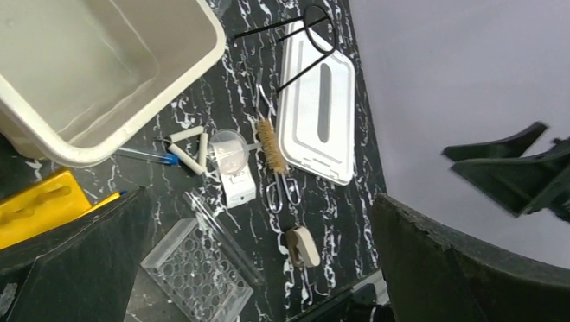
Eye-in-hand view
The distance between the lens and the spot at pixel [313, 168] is 67.8 cm.
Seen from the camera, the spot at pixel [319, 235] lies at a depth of 67.9 cm.
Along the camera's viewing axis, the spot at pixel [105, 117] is 36.8 cm out.
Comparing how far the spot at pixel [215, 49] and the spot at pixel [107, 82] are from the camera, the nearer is the spot at pixel [215, 49].
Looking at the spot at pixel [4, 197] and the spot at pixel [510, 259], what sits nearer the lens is the spot at pixel [510, 259].
